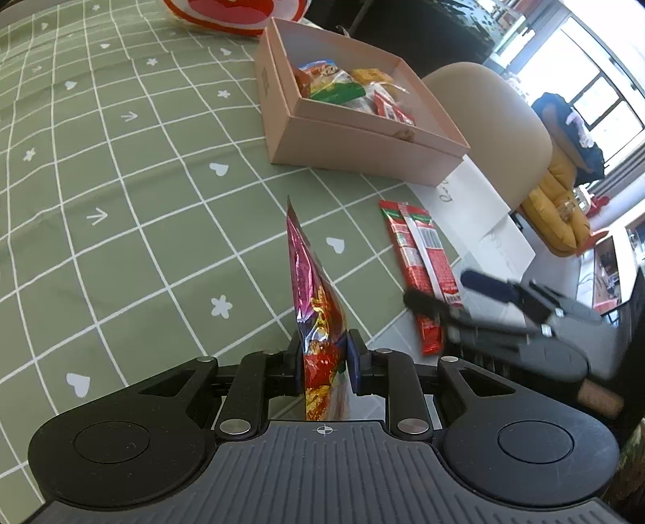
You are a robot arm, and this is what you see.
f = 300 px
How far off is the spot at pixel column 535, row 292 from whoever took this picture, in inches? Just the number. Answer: 8.0
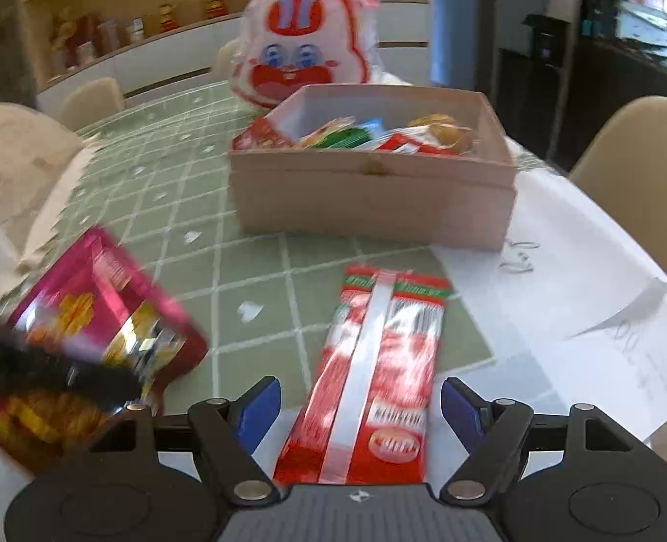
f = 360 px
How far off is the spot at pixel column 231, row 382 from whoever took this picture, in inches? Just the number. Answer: 7.2
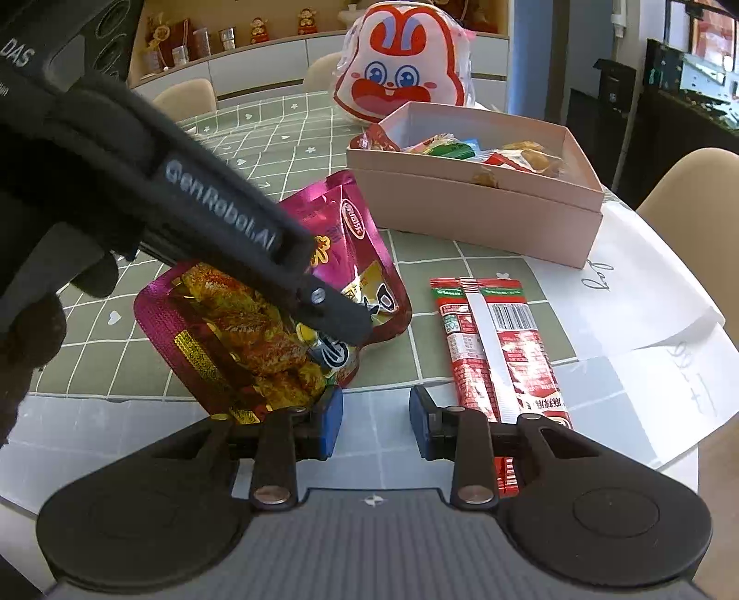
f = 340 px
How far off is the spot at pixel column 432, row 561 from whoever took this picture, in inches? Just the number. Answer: 1.6
